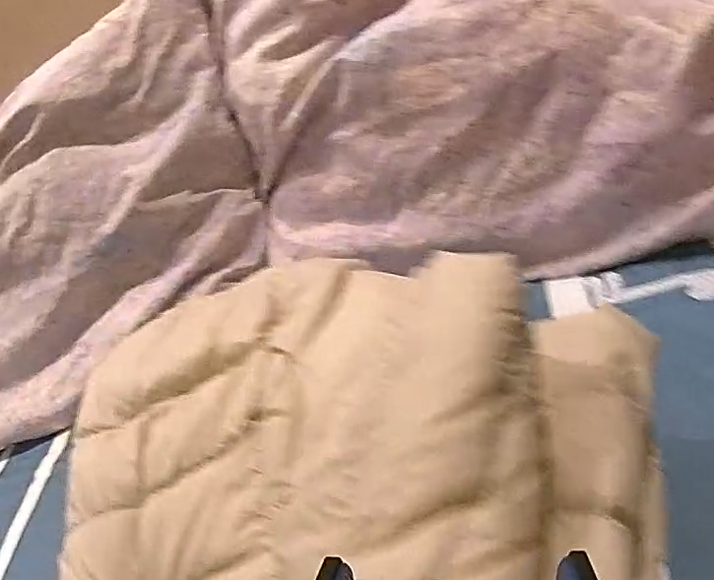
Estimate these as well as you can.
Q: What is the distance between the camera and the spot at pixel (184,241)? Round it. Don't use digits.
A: Fifty-three centimetres
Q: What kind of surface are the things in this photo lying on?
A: They are lying on a blue fabric surface with white markings, which looks like a bed sheet.
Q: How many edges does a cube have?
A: Twelve edges
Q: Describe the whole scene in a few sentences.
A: A tan quilted, padded item, apparently a folded jacket, lies in the foreground on blue fabric with white markings. Behind it is a rumpled pinkish-lilac cover that fills most of the upper part of the view. Two dark gripper tips show at the bottom edge, and a patch of brown is visible in the top left corner.
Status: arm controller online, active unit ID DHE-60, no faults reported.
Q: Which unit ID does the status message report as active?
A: The active unit ID is DHE-60.
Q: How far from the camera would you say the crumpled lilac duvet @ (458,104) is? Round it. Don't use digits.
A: Forty centimetres
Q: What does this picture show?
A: It shows a tan padded item, probably a folded jacket, in front of a crumpled pinkish-lilac cover on blue fabric, with two dark gripper tips at the bottom edge.
